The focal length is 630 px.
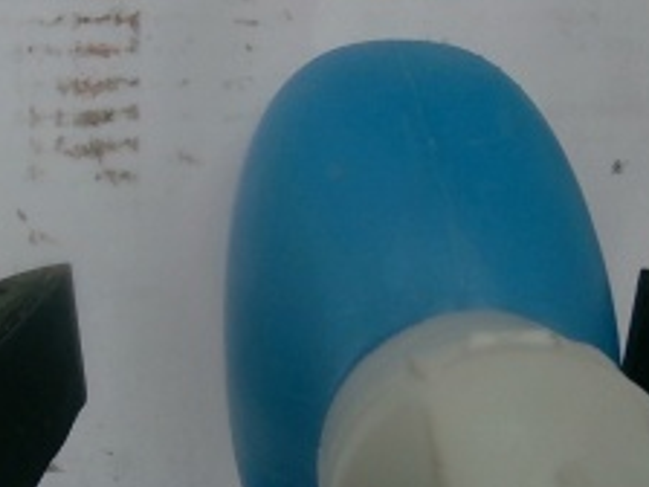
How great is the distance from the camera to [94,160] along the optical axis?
0.225 m

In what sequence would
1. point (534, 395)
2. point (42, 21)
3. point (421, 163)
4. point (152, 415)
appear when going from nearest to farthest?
point (534, 395)
point (421, 163)
point (42, 21)
point (152, 415)

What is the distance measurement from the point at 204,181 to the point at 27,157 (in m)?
0.064

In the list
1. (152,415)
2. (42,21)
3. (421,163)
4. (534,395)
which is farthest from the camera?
(152,415)

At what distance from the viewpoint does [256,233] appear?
8.0cm

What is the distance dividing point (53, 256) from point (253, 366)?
0.176m

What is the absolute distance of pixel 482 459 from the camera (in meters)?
0.050

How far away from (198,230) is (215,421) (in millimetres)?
75

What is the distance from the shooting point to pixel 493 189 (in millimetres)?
74

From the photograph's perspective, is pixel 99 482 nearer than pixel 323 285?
No

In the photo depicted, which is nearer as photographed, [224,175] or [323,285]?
[323,285]

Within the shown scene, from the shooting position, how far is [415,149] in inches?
2.97

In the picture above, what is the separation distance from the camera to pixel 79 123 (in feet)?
0.732

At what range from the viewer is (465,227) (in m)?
0.071

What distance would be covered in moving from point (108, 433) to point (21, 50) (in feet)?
0.479

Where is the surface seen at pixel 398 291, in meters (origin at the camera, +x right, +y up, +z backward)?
(0.008, -0.005, -0.068)

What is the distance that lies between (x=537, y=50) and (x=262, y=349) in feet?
0.666

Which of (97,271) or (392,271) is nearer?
(392,271)

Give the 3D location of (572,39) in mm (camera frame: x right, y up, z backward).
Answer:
(92, 76, -241)

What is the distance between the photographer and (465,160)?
7.5 cm

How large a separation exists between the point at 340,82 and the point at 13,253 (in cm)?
18.6

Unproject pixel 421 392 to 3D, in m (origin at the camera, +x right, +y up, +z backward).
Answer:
(0.008, -0.013, -0.055)

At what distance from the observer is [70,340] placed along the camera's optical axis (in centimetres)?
9.1
